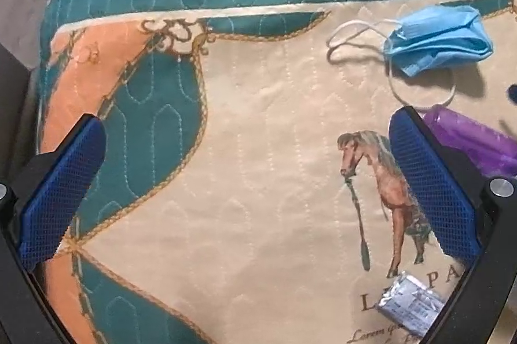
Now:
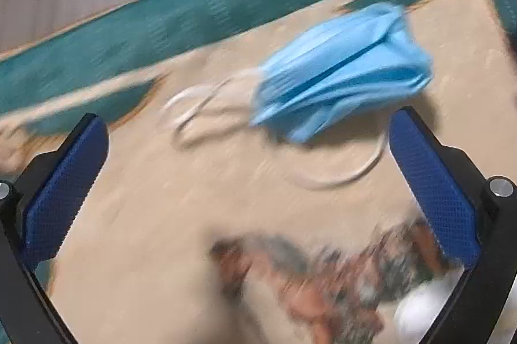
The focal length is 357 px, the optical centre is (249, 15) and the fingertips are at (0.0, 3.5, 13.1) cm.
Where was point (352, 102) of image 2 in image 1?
[447, 54]
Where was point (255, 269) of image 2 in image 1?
[366, 159]
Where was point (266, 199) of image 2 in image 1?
[382, 110]
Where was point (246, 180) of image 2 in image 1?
[371, 94]
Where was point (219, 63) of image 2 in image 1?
[366, 14]
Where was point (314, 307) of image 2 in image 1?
[398, 197]
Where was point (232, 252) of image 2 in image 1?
[352, 143]
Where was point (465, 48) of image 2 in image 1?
[506, 53]
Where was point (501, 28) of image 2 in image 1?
out of view
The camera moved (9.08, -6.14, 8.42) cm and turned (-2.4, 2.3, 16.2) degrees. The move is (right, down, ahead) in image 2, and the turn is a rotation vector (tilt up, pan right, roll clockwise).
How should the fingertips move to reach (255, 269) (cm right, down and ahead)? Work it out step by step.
Same point in image 1: (366, 159)
Lens distortion: too large to triangulate
Depth ≈ 14.4 cm
Right of the camera ≈ 0.3 cm
Down from the camera ≈ 12.5 cm
From the fingertips = (right, down, depth) - fingertips = (0.3, 12.5, 14.4) - (0.0, 3.5, 13.1) = (0.3, 9.0, 1.3) cm
Between the fingers? no
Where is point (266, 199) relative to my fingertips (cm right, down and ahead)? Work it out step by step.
Same point in image 1: (382, 110)
Lens distortion: too large to triangulate
Depth ≈ 16.1 cm
Right of the camera ≈ 0.8 cm
Down from the camera ≈ 9.2 cm
From the fingertips = (right, down, depth) - fingertips = (0.8, 9.2, 16.1) - (0.0, 3.5, 13.1) = (0.8, 5.7, 3.0) cm
Between the fingers? no
